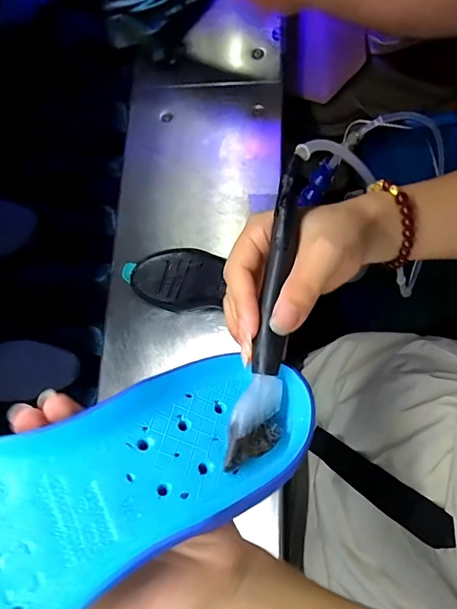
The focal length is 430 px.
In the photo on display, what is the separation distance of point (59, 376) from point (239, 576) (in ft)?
1.558

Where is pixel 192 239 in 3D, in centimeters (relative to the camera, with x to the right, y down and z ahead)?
(-4.7, -8.8, 60.9)

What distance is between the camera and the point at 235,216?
2.008ft

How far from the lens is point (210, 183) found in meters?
0.630

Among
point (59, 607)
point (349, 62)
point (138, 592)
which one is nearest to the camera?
point (59, 607)

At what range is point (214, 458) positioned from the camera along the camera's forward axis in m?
0.227

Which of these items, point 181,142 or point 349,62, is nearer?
point 181,142

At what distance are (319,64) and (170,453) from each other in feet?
2.559

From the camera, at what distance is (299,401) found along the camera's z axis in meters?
0.237

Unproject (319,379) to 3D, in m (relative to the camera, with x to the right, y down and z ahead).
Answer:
(0.125, 0.104, 0.568)

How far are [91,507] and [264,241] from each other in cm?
16.0

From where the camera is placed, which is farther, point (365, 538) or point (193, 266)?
point (193, 266)

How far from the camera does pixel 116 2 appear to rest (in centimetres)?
64.8

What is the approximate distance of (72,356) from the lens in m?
0.643

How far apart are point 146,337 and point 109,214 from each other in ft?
0.795

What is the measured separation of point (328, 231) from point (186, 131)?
19.79 inches

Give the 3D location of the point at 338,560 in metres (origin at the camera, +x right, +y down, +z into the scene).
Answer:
(0.127, 0.295, 0.467)

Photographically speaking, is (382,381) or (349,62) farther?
(349,62)

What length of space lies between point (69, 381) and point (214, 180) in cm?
35.3

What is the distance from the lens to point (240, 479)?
22.1cm

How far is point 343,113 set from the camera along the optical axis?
0.832m

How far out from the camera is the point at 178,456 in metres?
0.224

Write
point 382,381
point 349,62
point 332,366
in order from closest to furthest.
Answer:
point 382,381, point 332,366, point 349,62
